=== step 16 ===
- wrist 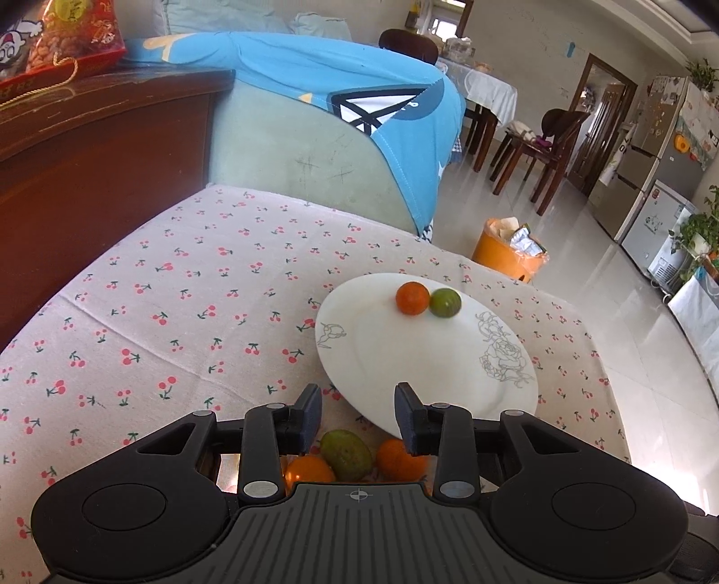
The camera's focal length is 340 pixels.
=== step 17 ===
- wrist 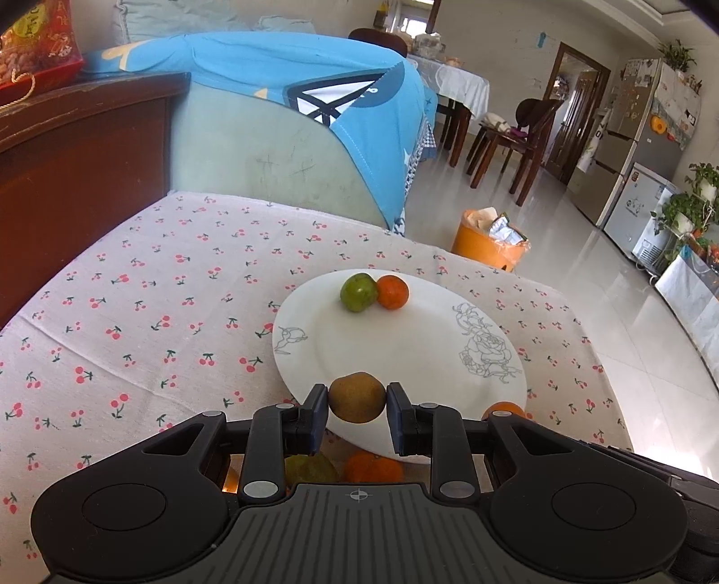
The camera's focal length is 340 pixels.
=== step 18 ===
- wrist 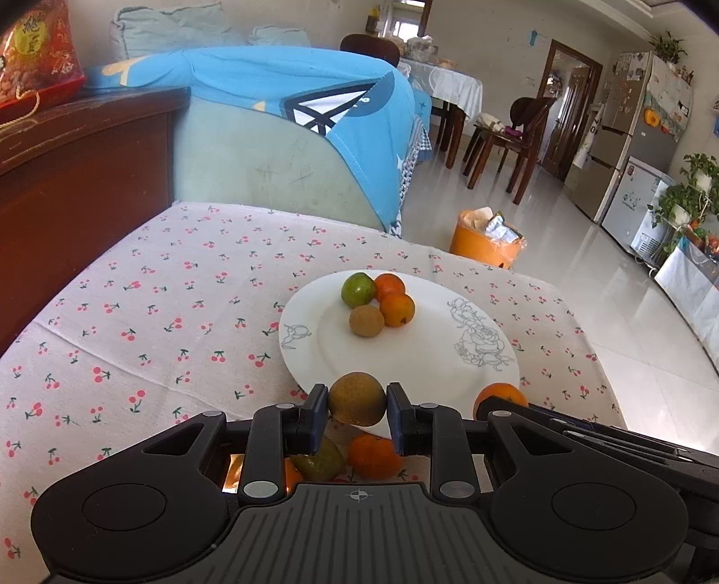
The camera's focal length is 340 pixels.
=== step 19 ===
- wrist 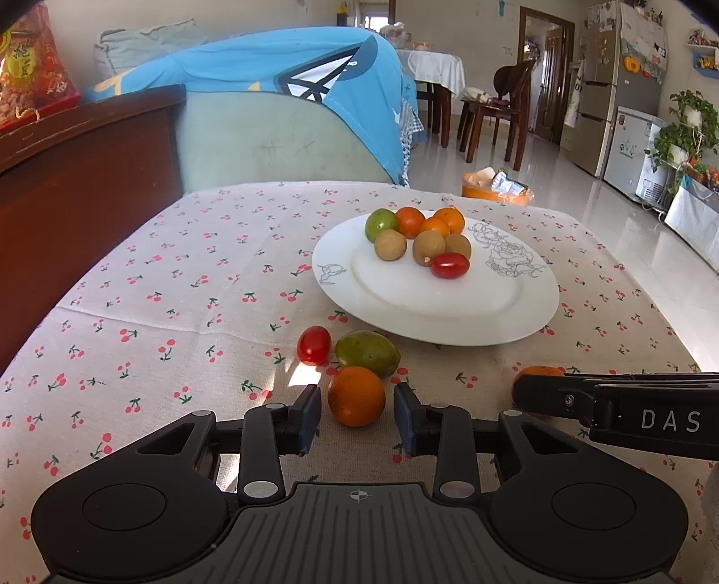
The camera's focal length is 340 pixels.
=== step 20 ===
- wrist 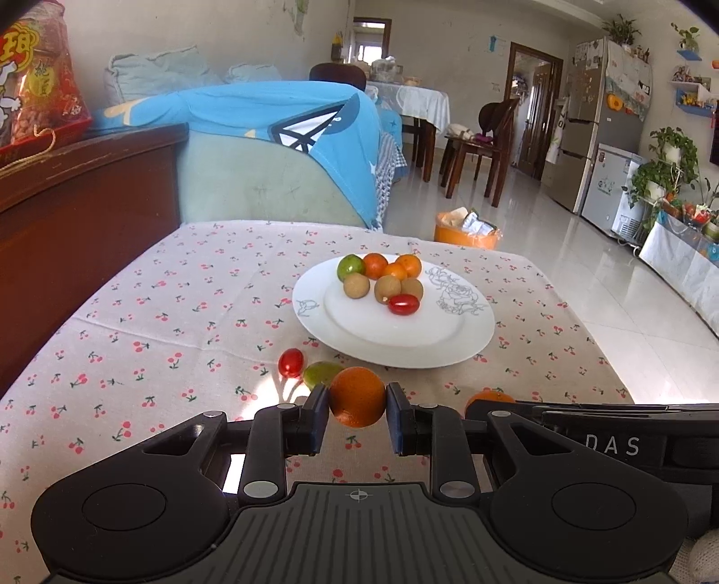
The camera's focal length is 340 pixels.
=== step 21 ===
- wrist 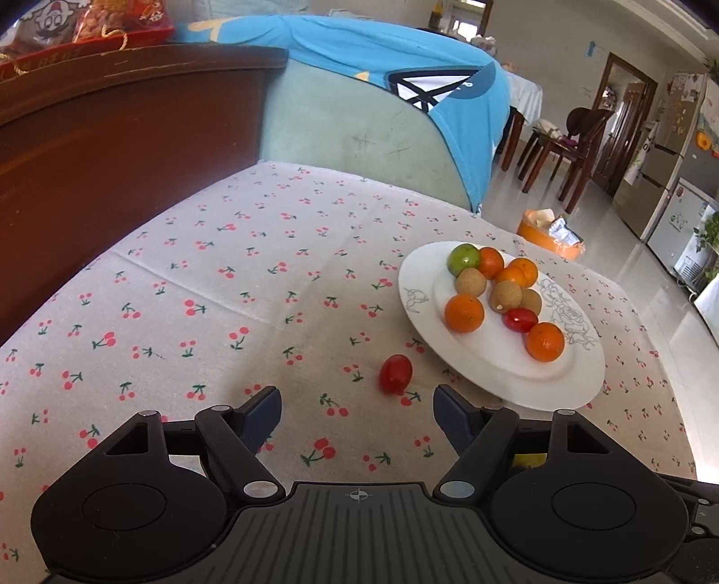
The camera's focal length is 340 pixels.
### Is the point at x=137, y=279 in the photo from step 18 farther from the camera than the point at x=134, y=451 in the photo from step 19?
Yes

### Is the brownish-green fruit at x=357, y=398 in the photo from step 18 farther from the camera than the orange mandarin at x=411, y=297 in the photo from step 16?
No

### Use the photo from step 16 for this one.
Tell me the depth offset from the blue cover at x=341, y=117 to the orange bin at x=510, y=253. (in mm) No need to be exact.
414mm

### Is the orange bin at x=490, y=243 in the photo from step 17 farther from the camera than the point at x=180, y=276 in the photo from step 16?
Yes

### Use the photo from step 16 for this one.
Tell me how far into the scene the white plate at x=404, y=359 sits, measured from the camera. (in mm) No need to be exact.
277mm

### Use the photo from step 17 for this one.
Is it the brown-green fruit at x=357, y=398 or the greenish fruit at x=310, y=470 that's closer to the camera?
The brown-green fruit

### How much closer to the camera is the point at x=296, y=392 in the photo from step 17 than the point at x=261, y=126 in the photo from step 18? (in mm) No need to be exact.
168mm

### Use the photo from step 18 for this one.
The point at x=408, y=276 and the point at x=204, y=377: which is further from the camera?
The point at x=408, y=276

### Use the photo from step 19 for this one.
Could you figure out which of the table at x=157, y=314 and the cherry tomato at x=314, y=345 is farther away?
The table

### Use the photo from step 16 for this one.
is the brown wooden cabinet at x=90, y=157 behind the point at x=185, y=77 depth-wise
No

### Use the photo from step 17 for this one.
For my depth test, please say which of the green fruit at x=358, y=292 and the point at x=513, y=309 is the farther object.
The point at x=513, y=309

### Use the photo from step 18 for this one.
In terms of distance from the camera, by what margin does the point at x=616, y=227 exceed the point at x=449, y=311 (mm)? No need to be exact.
1810mm

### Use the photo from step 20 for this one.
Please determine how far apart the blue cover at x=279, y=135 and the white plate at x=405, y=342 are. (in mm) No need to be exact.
352mm

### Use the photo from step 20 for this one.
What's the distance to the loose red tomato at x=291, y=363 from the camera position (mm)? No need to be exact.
249mm

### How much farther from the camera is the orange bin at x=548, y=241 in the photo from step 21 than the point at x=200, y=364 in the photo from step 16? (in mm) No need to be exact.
506mm

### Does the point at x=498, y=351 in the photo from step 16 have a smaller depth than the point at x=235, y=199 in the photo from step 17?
Yes

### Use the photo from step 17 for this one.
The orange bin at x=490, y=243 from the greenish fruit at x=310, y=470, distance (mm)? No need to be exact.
729mm

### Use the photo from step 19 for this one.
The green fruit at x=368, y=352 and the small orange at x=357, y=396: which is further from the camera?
The green fruit

